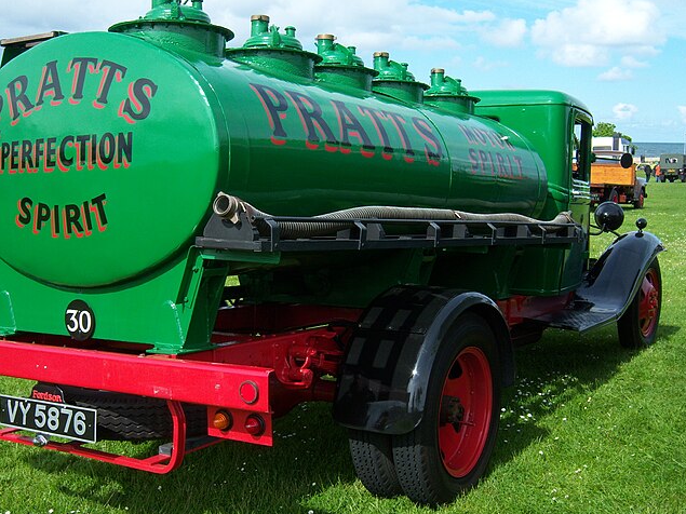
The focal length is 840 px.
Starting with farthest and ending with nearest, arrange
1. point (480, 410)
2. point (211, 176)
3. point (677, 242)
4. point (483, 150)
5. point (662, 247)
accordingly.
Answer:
point (677, 242) → point (662, 247) → point (483, 150) → point (480, 410) → point (211, 176)

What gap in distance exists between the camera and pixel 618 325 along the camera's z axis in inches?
308

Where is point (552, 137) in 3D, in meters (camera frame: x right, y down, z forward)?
(1.72, -0.98, 7.02)

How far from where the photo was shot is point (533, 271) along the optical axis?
679cm

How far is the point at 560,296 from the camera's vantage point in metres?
7.27

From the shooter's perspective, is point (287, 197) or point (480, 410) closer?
point (287, 197)

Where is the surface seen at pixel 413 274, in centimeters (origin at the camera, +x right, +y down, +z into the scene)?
(39, 10, 467)

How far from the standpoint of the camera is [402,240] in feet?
13.4

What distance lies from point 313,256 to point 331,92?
927mm

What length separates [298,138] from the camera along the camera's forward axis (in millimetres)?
3885

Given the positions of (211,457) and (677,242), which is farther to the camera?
(677,242)

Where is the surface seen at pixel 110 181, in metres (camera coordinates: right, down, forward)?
(-0.98, -0.32, 3.54)

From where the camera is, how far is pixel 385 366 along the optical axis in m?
3.90

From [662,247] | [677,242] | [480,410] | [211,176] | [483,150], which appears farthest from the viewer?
[677,242]

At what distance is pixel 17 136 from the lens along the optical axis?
3.79 m

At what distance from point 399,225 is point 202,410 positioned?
4.39 ft

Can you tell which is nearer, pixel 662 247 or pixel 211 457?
pixel 211 457

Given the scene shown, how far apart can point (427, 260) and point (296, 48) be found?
140 cm

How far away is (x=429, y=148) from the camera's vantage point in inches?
197

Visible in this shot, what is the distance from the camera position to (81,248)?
3.66 m

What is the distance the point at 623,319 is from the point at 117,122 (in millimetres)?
5595

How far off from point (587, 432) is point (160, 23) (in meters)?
3.47

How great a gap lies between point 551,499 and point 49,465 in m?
2.66
